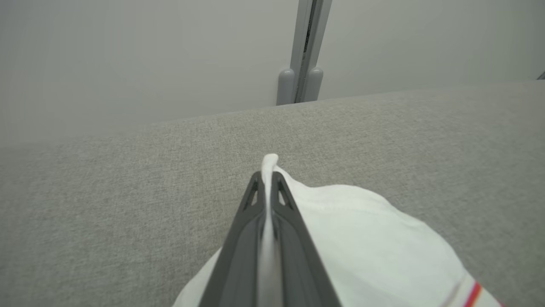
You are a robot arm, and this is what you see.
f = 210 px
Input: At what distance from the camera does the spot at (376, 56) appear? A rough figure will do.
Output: About 54 centimeters.
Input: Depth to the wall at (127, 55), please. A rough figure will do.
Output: About 39 centimeters.
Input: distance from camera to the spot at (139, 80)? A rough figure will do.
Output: About 43 centimeters.
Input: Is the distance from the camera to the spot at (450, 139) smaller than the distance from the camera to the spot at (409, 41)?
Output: Yes.
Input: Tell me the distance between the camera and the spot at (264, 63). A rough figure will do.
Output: About 48 centimeters.
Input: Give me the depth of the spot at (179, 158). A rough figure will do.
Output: About 16 centimeters.
